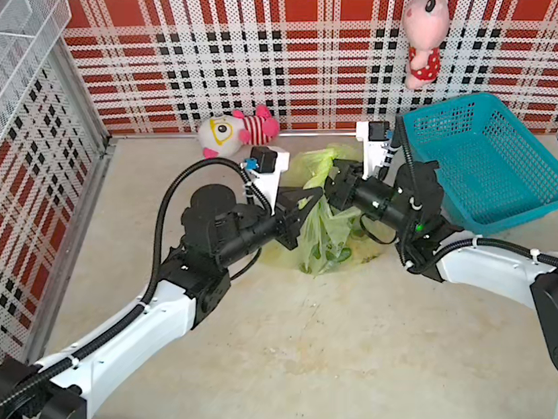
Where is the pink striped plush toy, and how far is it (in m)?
(257, 130), 1.166 m
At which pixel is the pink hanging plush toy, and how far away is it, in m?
(424, 17), 0.921 m
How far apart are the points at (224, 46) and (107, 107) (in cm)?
35.2
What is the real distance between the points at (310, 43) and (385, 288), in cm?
55.1
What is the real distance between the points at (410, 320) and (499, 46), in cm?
62.7
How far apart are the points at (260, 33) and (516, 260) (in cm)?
73.4
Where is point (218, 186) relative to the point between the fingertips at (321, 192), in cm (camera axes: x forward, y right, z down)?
-13.3, -13.5, -0.9
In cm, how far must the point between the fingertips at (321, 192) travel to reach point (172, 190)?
22.3
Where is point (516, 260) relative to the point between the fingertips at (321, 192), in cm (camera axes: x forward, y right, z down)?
-19.0, 22.5, 7.7
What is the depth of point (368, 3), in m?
1.005
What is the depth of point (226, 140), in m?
1.141
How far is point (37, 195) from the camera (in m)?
1.007
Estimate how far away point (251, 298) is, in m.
0.963
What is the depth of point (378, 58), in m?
1.128
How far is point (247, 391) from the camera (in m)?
0.846
